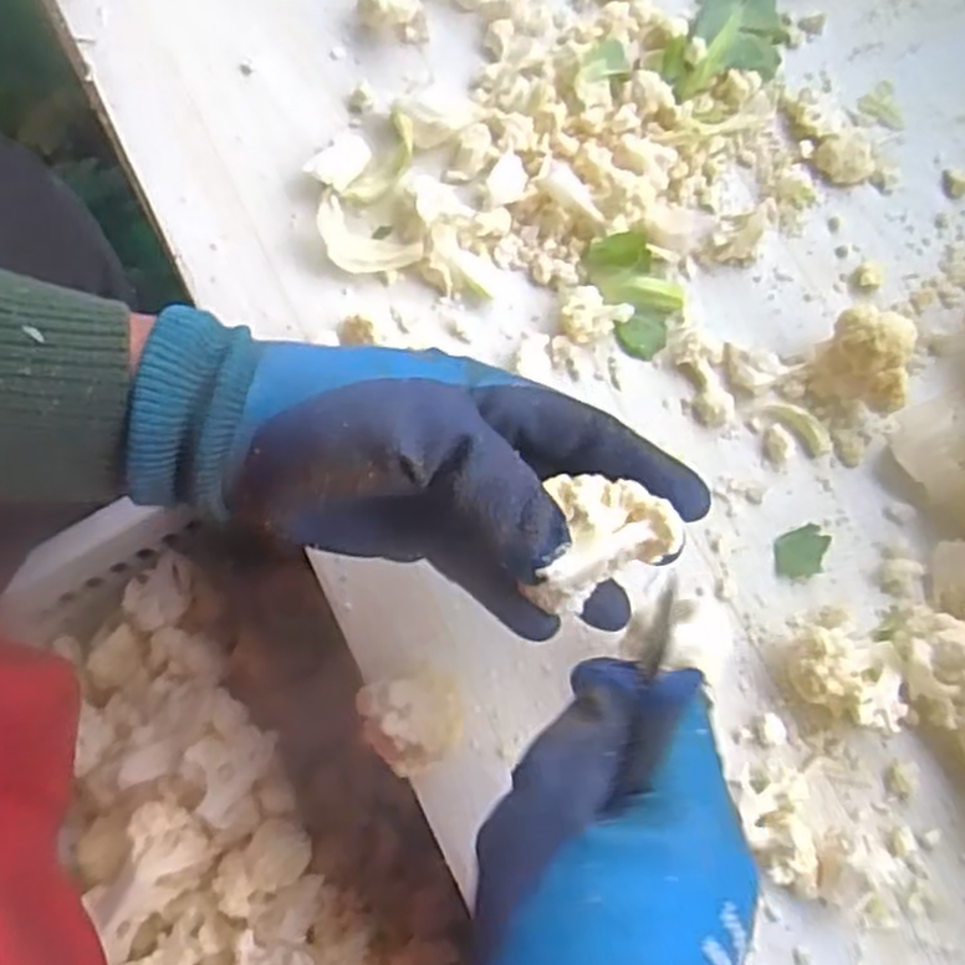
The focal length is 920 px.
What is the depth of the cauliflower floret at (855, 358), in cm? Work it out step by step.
Opposite edges: (869, 304), (849, 404)
True size ≈ 5.1 cm
Size in pixels = √((869 - 849)² + (404 - 304)²) = 102 px
Depth = focal length · true size / size in pixels = 920 · 5.1 / 102 = 46.0 cm
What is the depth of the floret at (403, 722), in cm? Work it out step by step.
Opposite edges: (362, 737), (462, 708)
True size ≈ 4.5 cm
Size in pixels = √((462 - 362)² + (737 - 708)²) = 104 px
Depth = focal length · true size / size in pixels = 920 · 4.5 / 104 = 39.8 cm
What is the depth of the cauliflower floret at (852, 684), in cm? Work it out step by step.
Opposite edges: (784, 657), (907, 707)
True size ≈ 6.0 cm
Size in pixels = √((907 - 784)² + (707 - 657)²) = 133 px
Depth = focal length · true size / size in pixels = 920 · 6.0 / 133 = 41.5 cm
